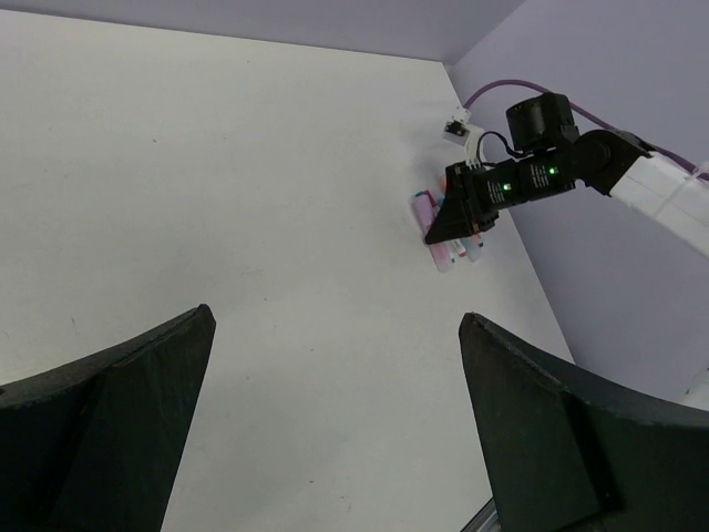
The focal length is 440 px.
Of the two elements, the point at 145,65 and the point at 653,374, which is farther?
the point at 653,374

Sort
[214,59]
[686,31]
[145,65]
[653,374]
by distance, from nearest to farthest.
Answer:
[145,65] → [214,59] → [686,31] → [653,374]

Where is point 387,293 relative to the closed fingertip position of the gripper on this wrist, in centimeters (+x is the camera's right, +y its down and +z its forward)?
(5.2, 1.5, 43.8)

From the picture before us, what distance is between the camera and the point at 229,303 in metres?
0.455

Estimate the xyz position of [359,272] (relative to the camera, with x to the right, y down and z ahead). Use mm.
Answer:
(9, 4, 571)

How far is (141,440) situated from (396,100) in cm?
72.5

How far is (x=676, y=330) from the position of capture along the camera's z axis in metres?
0.717

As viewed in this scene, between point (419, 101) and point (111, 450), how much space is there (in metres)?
0.782

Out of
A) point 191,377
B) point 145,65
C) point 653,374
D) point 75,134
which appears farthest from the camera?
point 653,374

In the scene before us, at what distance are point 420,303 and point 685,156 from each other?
0.469 m

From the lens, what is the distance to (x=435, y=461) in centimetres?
54.7

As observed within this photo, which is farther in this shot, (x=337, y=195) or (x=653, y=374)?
(x=653, y=374)

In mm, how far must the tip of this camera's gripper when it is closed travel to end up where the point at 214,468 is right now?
323

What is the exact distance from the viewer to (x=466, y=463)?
0.577 metres

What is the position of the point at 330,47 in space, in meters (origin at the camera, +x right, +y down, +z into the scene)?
(-0.035, -0.350, 0.680)

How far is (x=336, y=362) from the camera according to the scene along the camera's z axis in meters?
0.508

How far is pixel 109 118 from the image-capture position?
442mm

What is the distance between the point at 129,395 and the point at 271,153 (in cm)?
48.8

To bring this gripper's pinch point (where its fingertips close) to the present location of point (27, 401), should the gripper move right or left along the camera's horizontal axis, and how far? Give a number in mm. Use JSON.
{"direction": "left", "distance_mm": 49}

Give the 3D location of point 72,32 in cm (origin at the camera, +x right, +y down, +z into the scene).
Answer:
(-29.3, -24.7, 44.8)

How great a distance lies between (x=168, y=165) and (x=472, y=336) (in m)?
0.426

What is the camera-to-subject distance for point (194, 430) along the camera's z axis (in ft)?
1.304

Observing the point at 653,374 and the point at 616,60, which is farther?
the point at 653,374

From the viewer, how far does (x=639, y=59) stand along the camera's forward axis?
668 mm

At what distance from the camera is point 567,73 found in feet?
2.444

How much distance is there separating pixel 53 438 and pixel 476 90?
3.077 feet

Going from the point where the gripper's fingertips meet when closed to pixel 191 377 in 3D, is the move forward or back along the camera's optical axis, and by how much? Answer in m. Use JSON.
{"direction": "back", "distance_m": 0.018}
